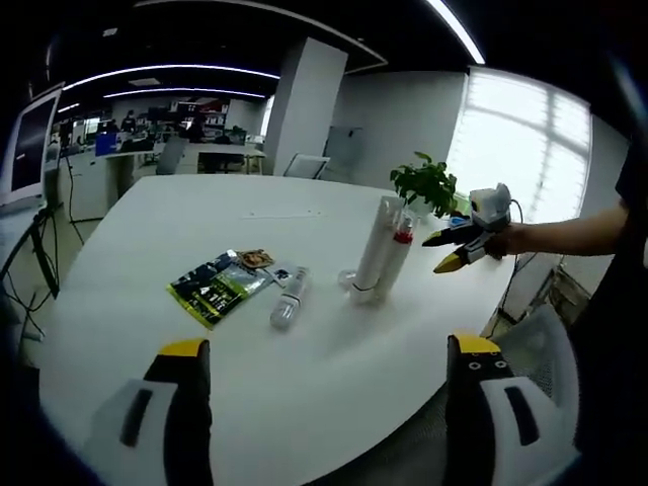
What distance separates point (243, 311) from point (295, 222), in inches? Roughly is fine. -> 15 in
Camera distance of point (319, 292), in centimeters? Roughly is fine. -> 36 cm
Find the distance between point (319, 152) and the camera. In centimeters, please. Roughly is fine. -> 308 cm
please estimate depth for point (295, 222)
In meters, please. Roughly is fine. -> 0.62 m
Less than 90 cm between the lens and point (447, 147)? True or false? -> false
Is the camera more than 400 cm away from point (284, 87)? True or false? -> false
